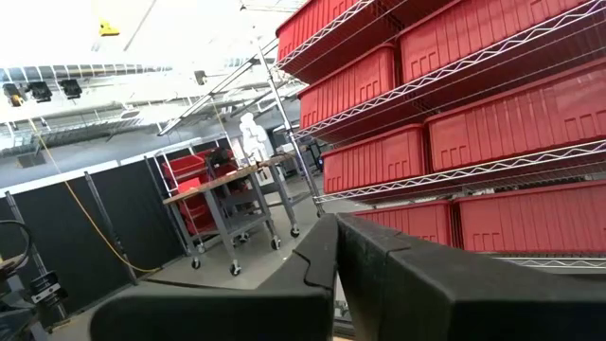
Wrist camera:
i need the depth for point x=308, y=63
138.1 cm.
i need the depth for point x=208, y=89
514.6 cm.
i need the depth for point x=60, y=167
448.1 cm.
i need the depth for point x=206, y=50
472.6 cm.
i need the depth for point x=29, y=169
433.9 cm.
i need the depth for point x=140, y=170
448.4 cm.
